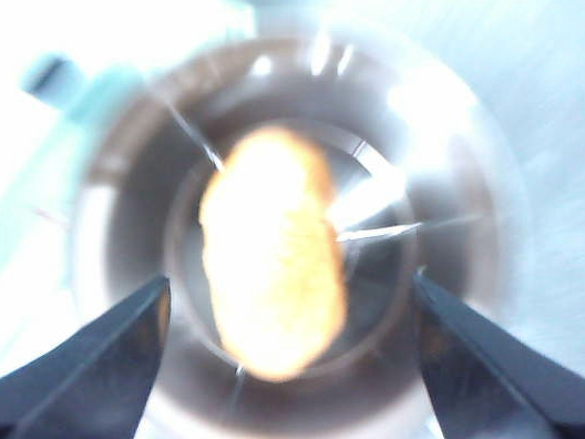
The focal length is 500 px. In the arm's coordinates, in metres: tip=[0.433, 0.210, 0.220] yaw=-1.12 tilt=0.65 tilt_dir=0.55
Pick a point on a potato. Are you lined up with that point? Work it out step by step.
Potato: at (272, 251)
Going straight down, the gripper lands at: (300, 297)
Offset right in the image ~ -0.010 m
Offset up in the image ~ 0.015 m
Image right, in the arm's axes = (cos(yaw), sin(yaw)) = (cos(-1.12), sin(-1.12)) = (0.436, -0.900)
Image up, in the arm's axes = (-sin(yaw), cos(yaw)) = (0.900, 0.436)
Move = offset right * image right + offset up * image up = -0.010 * (0.436, -0.900) + 0.015 * (0.900, 0.436) = (0.009, 0.016) m
Target = tip + move = (0.433, 0.210) + (0.009, 0.016) = (0.442, 0.226) m
Length of the move = sqrt(0.009**2 + 0.016**2) = 0.018 m
Lined up (within 0.02 m)? 0.018 < 0.02, so yes
